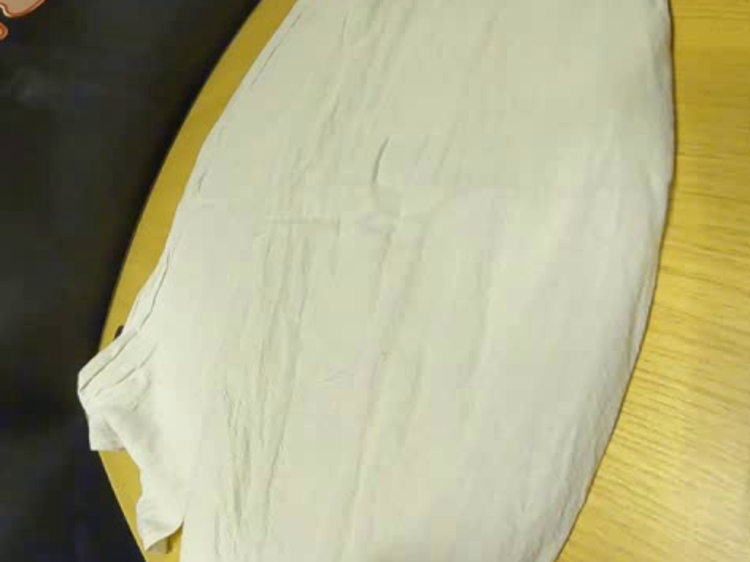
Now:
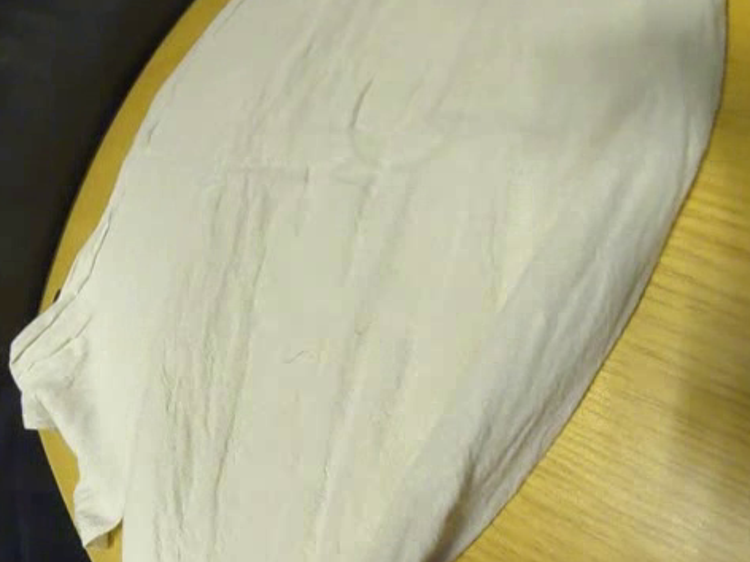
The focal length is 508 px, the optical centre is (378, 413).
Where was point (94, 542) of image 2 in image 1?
[154, 547]
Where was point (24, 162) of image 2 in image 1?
[82, 203]
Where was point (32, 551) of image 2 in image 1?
out of view
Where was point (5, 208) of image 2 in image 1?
[66, 246]
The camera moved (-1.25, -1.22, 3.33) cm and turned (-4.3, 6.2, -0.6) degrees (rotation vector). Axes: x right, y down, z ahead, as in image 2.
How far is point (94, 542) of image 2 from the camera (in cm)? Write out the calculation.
Match in image 1: (154, 547)
Lens distortion: too large to triangulate
Depth by eye ≈ 28.8 cm
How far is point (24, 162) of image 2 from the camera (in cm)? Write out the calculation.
Match in image 1: (82, 203)
Lens distortion: too large to triangulate
Depth by eye ≈ 42.7 cm
